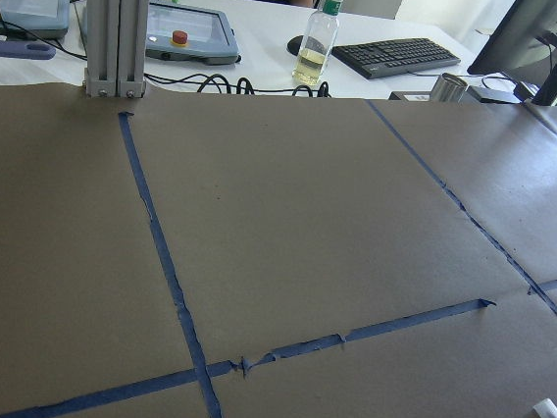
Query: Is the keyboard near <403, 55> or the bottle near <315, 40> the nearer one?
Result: The bottle is in front.
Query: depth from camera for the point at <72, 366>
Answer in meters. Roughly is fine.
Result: Roughly 0.32 m from the viewpoint.
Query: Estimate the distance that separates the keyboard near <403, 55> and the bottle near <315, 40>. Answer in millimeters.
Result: They're about 370 mm apart.
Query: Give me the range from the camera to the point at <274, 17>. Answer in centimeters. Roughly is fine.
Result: It's roughly 122 cm from the lens.
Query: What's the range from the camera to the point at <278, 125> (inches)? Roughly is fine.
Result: The depth is 25 in.
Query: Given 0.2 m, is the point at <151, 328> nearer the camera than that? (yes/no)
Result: no
